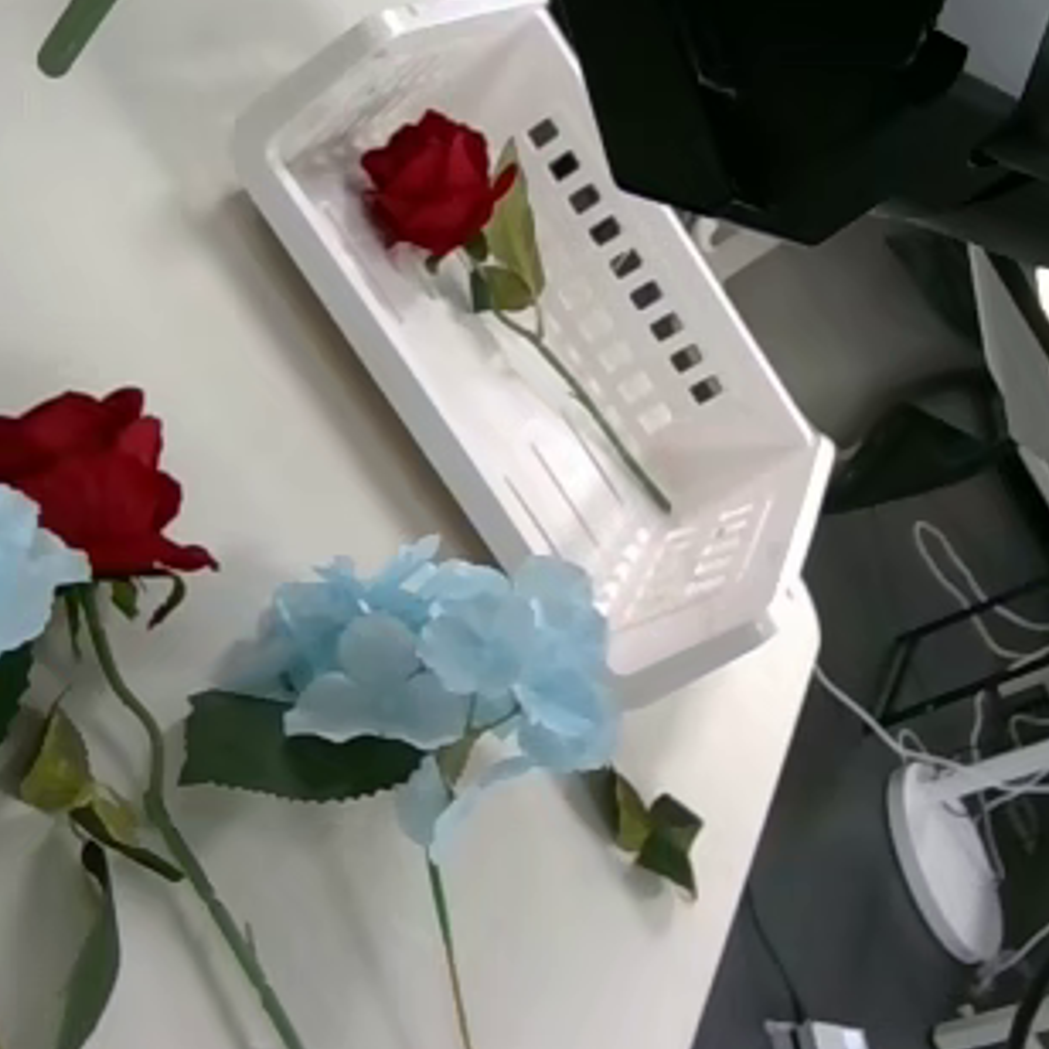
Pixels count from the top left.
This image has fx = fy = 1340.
1. Do you know how wide the red rose near x=437, y=182 is? Round it. Reply in plain English.
Side to side, the width of the red rose near x=437, y=182 is about 8 cm.
2. Which is more close to camera, the red rose near x=437, y=182 or the stem near x=158, y=808? Reply in plain English.
In the comparison between the red rose near x=437, y=182 and the stem near x=158, y=808, the closer to the camera is the stem.
